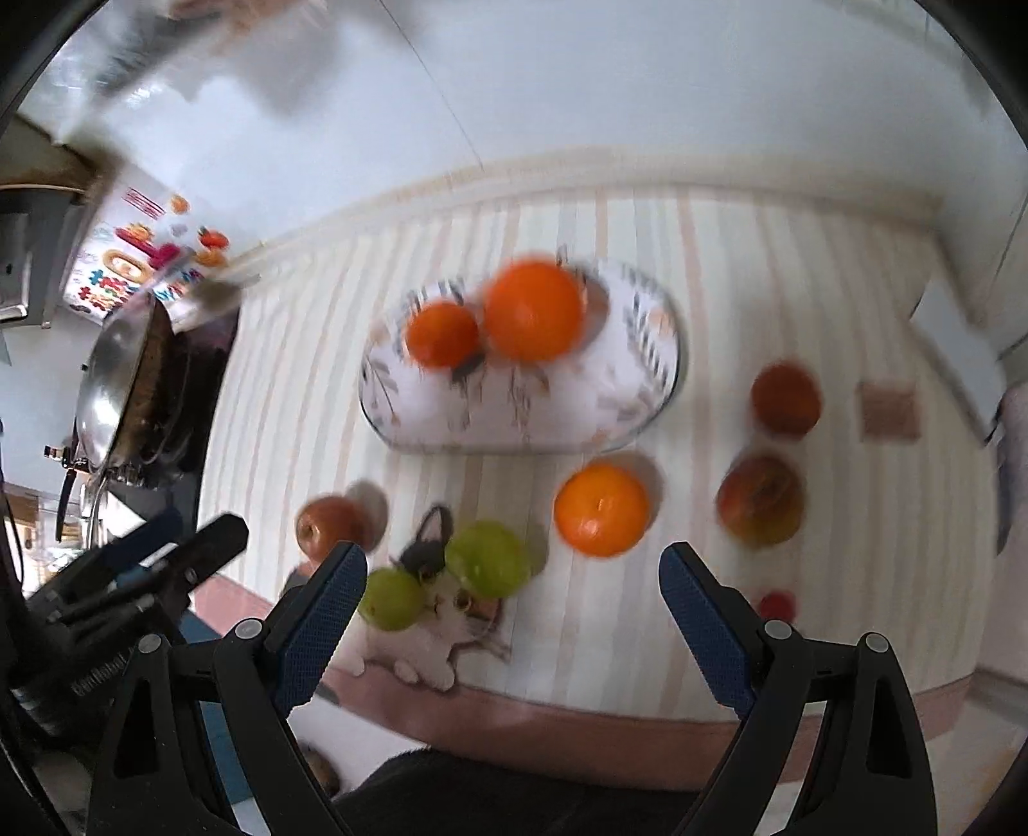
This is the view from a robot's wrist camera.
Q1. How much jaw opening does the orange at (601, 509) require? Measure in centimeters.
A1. Approximately 6cm

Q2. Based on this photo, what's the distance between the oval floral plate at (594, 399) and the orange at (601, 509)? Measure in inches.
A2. Approximately 4in

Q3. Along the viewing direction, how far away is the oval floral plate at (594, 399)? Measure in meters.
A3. Approximately 0.30m

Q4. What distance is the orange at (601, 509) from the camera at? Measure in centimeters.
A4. Approximately 24cm

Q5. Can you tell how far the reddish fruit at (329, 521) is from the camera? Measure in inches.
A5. Approximately 12in

